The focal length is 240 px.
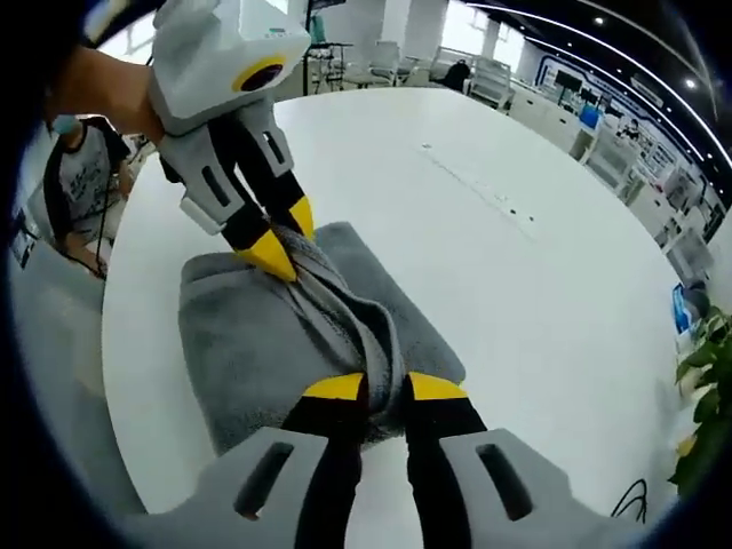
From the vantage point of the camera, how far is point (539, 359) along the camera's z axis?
183 mm

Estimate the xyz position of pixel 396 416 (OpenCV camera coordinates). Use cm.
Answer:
(0.9, 6.9, 9.7)

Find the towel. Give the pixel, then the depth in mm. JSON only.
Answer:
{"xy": [247, 343], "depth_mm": 140}

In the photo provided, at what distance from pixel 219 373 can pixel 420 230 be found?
237mm

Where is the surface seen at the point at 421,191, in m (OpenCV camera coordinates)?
(0.059, -0.103, 0.311)

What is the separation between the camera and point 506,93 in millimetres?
1823

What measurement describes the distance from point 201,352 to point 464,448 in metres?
0.17

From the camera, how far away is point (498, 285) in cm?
23.0

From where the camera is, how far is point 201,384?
116 millimetres

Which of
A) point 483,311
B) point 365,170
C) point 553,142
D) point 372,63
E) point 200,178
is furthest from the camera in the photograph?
point 372,63

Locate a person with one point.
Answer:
(80, 183)

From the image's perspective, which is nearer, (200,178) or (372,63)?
(200,178)

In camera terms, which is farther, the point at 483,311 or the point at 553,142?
the point at 553,142

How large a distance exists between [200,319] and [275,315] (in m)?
0.06

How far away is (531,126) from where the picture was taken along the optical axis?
5.982ft

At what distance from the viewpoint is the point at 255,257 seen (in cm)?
14.0

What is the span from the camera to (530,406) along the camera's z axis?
0.513ft

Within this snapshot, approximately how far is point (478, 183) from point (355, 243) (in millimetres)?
240

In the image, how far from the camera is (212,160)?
10.5cm
